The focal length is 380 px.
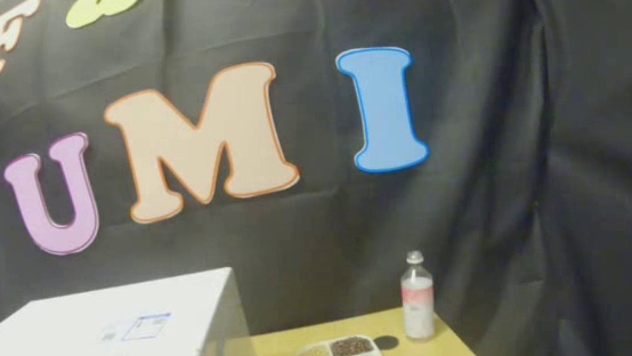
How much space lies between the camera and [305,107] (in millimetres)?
728

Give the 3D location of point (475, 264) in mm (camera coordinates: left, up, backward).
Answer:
(-369, -208, -766)

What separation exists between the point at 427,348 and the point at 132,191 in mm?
686

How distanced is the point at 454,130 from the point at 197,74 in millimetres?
544

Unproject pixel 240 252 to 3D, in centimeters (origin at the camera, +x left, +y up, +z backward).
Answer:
(15.8, -17.1, -73.2)

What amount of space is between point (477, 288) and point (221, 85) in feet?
2.504

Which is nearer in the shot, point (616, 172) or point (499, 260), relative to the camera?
point (616, 172)

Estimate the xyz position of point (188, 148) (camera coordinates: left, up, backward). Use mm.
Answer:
(254, 77, -714)

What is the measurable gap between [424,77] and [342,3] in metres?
0.254

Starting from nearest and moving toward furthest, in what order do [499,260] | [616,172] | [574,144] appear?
[616,172], [574,144], [499,260]

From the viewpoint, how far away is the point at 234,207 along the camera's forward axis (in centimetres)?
72.8

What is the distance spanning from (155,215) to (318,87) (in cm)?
44.4

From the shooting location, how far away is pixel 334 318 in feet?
2.488

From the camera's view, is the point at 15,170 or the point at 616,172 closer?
the point at 616,172

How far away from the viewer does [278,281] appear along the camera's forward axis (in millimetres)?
741

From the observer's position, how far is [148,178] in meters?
0.708

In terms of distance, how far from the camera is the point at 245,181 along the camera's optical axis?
72.8cm

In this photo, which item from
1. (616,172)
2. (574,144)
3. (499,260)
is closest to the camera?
(616,172)

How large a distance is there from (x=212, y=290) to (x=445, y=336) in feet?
1.493

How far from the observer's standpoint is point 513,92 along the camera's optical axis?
738 millimetres

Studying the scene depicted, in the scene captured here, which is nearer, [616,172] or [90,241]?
[616,172]

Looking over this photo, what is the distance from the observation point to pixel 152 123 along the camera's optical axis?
2.309 feet

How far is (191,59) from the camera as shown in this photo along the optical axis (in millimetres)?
709
